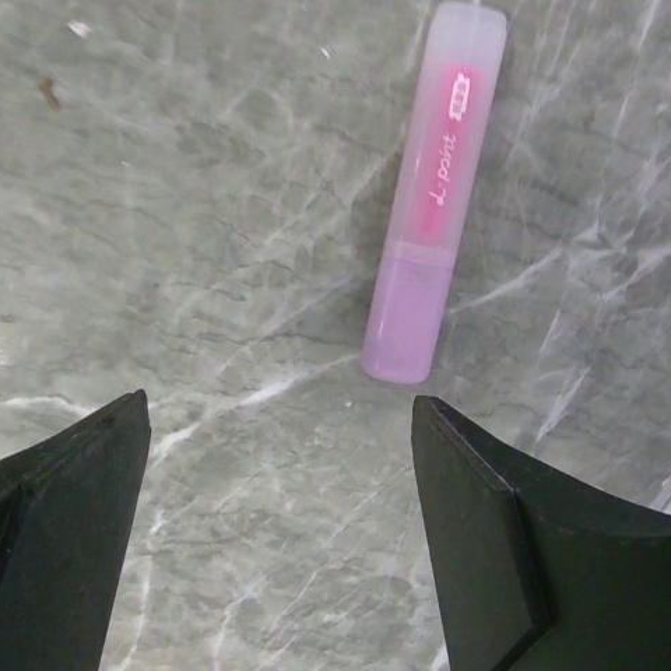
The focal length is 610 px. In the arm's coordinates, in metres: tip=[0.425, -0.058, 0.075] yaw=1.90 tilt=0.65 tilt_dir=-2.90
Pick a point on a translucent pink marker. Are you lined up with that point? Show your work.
Translucent pink marker: pixel (469, 28)
Spot straight below the gripper: (277, 345)
Offset right in the picture ≈ 0.059 m
Offset up in the picture ≈ 0.100 m
Picture right, in the arm's axes = (cos(yaw), sin(yaw)) = (cos(1.90), sin(1.90)) = (-0.323, 0.946)
Picture up, in the arm's axes = (-sin(yaw), cos(yaw)) = (-0.946, -0.323)
Move = offset right × picture right + offset up × picture up = 0.059 × (-0.323, 0.946) + 0.100 × (-0.946, -0.323) = (-0.114, 0.024) m
Target = tip + move = (0.425, -0.058) + (-0.114, 0.024) = (0.311, -0.034) m
Length of the move = √((-0.114)² + 0.024²) = 0.116 m
Lined up (within 0.02 m)? 0.116 ≥ 0.02, so no
